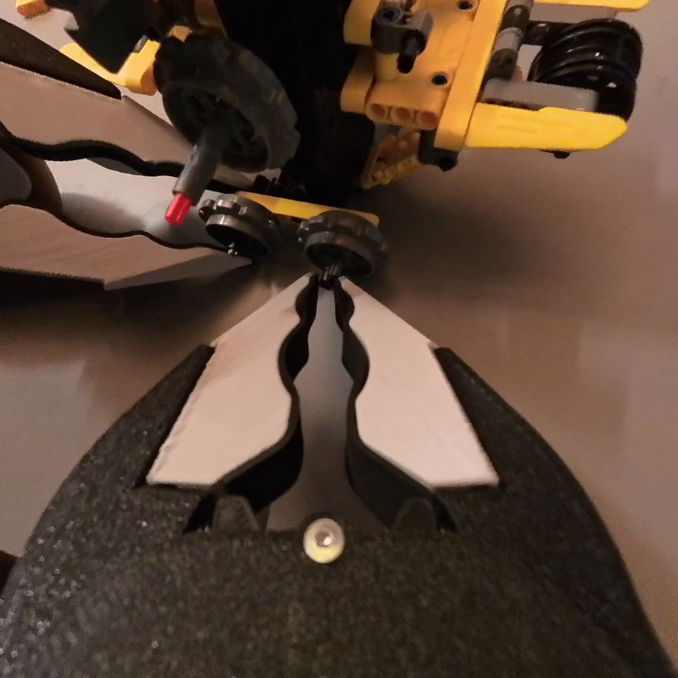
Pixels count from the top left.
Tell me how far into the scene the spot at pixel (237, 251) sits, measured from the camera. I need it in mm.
approximately 161 millimetres
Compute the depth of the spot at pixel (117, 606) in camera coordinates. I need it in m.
approximately 0.048 metres
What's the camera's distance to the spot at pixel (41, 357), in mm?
approximately 185 millimetres
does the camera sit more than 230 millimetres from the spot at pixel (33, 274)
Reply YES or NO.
NO
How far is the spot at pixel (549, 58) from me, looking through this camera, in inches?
approximately 4.0 inches
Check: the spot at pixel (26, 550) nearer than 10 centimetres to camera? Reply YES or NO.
YES
